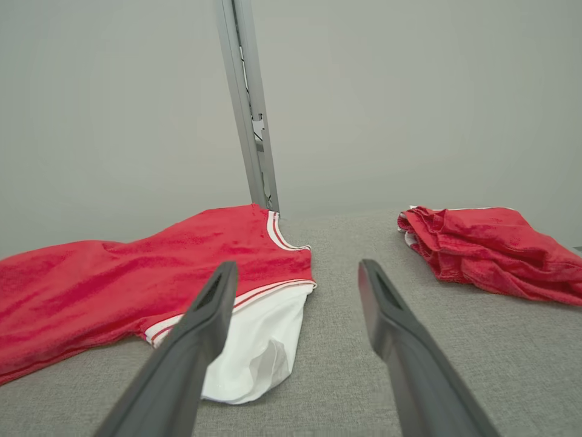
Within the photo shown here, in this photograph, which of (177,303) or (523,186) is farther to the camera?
(523,186)

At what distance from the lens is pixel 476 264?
26.1 cm

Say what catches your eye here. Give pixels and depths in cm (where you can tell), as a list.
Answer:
- white sleeve [264, 339]
- folded red garment [500, 249]: 26.1 cm

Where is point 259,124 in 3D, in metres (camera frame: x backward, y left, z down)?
(-0.686, 0.073, -0.213)

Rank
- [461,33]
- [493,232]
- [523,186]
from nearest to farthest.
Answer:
[493,232], [461,33], [523,186]

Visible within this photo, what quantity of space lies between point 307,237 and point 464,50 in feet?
1.781

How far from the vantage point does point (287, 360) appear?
21.5 centimetres

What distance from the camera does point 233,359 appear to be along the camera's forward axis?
0.718 ft

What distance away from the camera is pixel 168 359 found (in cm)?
6.6

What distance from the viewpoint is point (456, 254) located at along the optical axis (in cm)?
26.0

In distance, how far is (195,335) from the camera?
0.073 meters

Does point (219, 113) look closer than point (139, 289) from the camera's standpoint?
No

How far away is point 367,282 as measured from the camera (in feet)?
0.316

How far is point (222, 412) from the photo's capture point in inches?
7.70

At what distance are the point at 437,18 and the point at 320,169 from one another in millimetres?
386

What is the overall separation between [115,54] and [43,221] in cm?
47.6

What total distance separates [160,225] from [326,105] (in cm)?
50.8

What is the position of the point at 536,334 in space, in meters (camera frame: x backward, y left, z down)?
(-0.223, -0.187, 0.088)
